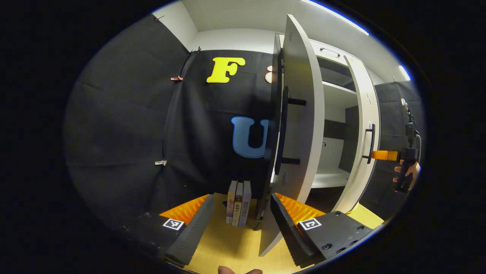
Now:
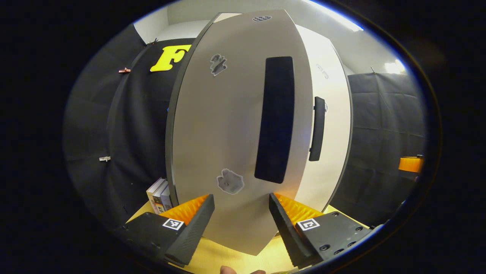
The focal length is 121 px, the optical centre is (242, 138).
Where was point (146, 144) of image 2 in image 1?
[209, 149]
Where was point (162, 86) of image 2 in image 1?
[224, 98]
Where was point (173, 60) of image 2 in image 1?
[228, 72]
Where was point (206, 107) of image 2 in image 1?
hidden
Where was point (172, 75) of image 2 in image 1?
[233, 87]
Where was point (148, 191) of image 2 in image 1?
[228, 190]
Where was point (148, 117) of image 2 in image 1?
[211, 126]
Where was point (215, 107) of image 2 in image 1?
hidden
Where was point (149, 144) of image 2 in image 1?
[211, 150]
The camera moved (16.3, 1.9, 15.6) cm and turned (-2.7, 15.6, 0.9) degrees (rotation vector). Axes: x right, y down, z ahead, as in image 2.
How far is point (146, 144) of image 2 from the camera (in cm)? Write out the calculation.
Same point in image 1: (209, 149)
Lens distortion: too large to triangulate
Depth ≈ 62.2 cm
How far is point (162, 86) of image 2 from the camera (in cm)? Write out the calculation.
Same point in image 1: (224, 98)
Lens distortion: too large to triangulate
Depth ≈ 61.3 cm
